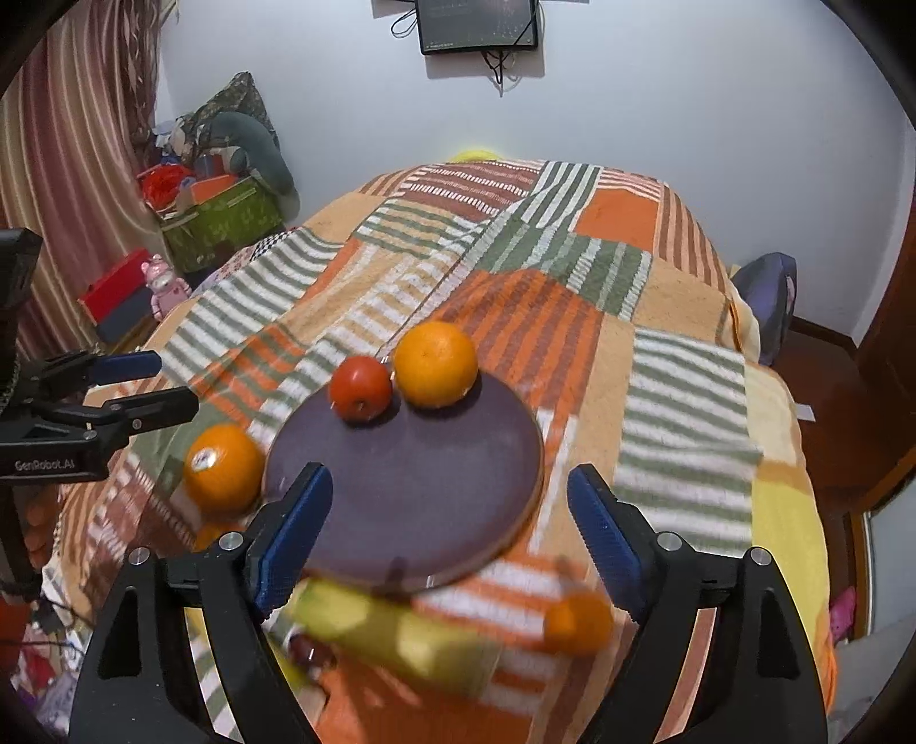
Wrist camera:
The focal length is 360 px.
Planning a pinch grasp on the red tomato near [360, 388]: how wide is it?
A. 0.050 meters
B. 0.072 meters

A. 0.050 meters

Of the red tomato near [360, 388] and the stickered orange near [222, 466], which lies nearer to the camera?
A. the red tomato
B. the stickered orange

B. the stickered orange

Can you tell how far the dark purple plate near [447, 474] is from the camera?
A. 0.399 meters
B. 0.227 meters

B. 0.227 meters

